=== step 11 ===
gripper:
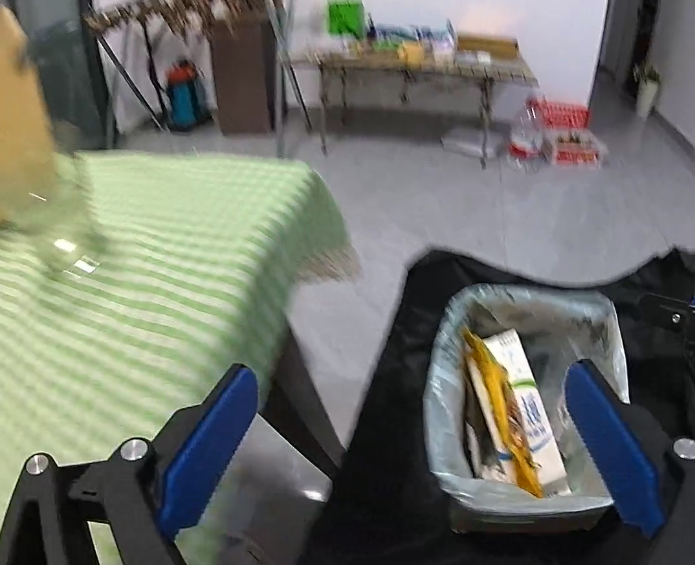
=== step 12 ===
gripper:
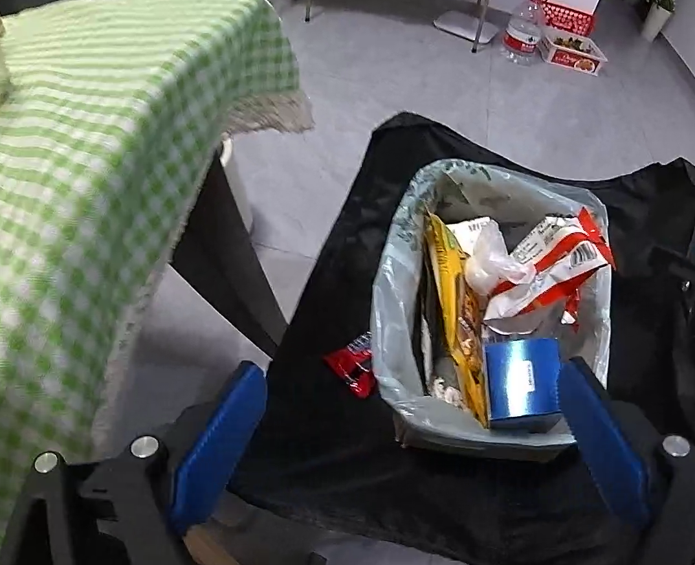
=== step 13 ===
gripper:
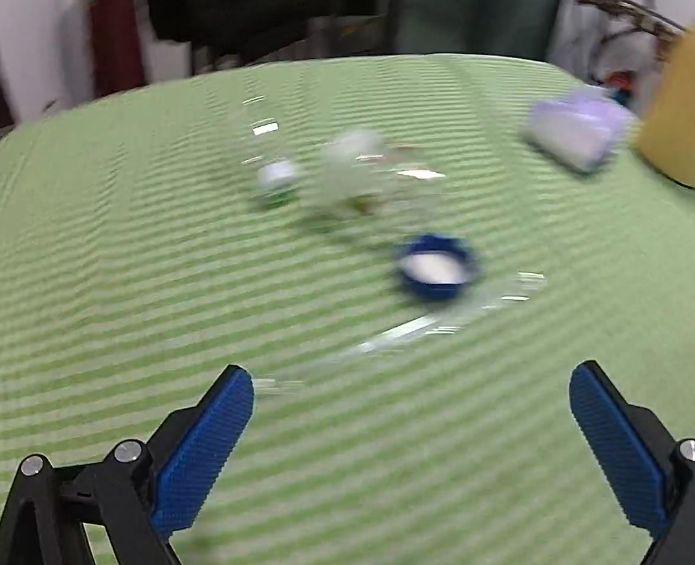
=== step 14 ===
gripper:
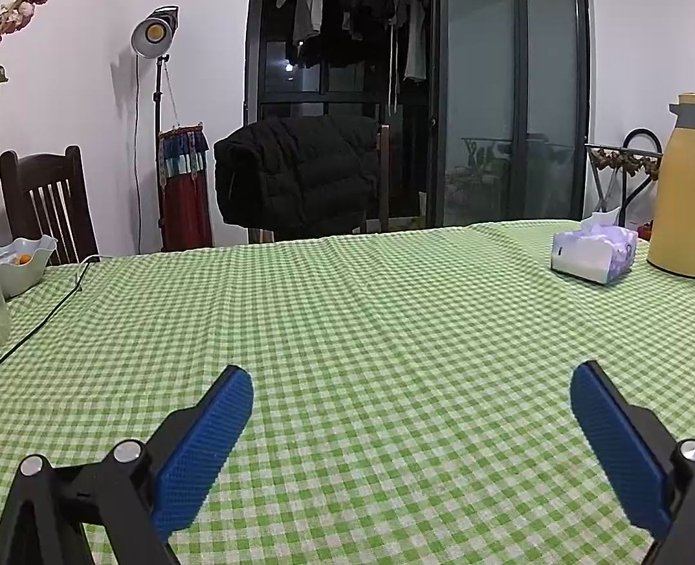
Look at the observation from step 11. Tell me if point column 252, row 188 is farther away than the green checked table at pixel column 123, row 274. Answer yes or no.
yes
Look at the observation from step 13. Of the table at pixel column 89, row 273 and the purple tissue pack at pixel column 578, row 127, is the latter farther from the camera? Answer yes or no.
yes
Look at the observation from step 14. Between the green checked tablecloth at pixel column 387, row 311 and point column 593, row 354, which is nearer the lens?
That would be point column 593, row 354.
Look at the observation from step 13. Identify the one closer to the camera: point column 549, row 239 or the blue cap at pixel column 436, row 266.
The blue cap at pixel column 436, row 266 is nearer the lens.
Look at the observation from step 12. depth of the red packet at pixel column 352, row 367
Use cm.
It's roughly 46.9 cm from the lens.
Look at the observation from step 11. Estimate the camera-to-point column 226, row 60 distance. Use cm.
Maybe 184.5 cm.
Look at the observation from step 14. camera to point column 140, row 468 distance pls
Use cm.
Around 7.1 cm.
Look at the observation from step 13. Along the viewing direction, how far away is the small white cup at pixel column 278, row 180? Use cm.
Approximately 30.2 cm.
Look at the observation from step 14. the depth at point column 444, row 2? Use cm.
Looks like 179.7 cm.
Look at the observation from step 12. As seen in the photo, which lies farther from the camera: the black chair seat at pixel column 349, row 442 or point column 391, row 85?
Point column 391, row 85 is deeper.
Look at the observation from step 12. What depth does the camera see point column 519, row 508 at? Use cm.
The depth is 33.3 cm.
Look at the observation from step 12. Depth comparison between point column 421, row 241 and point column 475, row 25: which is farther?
It would be point column 475, row 25.
